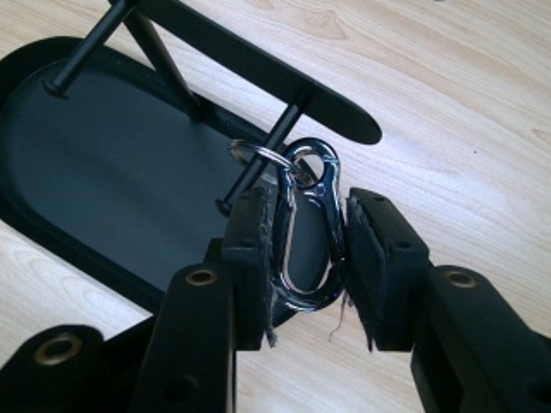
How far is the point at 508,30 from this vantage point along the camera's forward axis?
12.30 inches

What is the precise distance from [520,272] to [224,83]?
0.283 metres

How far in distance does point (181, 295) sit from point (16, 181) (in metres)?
0.310

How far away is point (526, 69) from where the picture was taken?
30.9cm

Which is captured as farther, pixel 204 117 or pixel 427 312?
pixel 204 117

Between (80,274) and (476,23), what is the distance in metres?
0.387

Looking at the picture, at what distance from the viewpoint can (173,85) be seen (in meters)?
0.240

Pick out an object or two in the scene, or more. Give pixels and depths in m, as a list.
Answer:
- carabiner [310, 228]: 0.296 m

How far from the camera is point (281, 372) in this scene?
28.7 cm

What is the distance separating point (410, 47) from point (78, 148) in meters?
0.289

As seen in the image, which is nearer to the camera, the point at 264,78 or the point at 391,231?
the point at 391,231

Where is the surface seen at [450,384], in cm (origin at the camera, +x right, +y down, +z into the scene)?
(3.0, 3.0, 6.3)

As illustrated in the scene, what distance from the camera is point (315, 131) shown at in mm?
306

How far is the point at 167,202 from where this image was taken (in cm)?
30.2

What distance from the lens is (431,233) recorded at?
0.970 feet

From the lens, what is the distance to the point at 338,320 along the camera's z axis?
0.952ft

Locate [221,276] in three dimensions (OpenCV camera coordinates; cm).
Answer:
(-1.0, 1.3, 7.2)

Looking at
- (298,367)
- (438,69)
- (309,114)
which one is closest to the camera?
(309,114)
